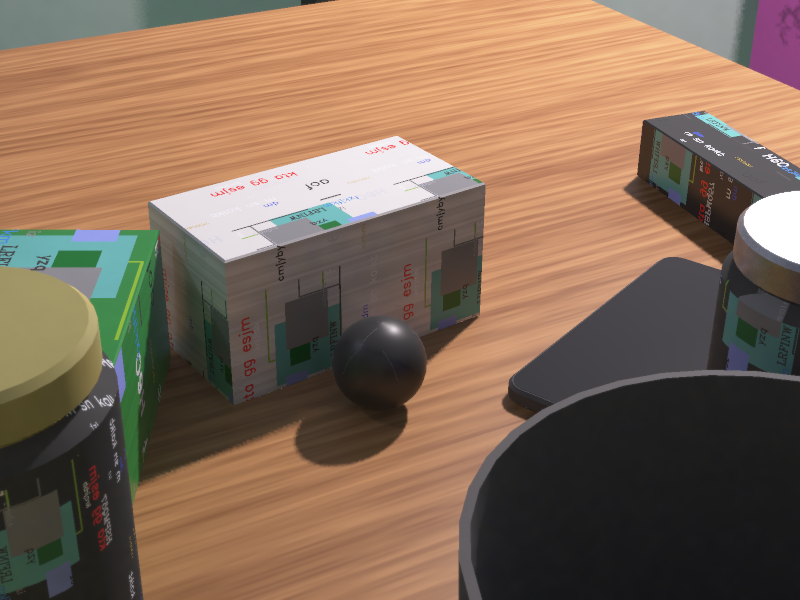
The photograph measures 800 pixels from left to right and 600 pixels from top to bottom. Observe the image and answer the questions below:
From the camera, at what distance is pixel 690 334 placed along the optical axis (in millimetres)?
587

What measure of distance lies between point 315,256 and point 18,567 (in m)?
0.25

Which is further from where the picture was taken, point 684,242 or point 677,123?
point 677,123

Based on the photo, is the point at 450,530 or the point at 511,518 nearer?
the point at 511,518

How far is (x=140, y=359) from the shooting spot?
0.51 metres

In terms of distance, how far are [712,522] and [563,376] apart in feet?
0.47

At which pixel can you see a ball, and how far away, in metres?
[379, 363], 0.522 metres

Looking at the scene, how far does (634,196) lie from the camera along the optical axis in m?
0.74

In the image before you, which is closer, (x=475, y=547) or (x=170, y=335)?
(x=475, y=547)

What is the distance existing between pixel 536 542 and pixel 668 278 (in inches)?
10.50

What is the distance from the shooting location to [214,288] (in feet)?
1.74

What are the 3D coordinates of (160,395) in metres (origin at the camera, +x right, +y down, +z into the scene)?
(-0.102, 0.041, 0.551)

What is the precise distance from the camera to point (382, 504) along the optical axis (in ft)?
1.61

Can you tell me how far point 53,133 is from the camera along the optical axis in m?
0.81

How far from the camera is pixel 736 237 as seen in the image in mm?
445

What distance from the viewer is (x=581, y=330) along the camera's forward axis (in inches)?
23.21

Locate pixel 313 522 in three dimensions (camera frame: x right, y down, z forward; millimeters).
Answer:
(-32, 83, 482)

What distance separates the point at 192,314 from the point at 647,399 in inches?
9.09
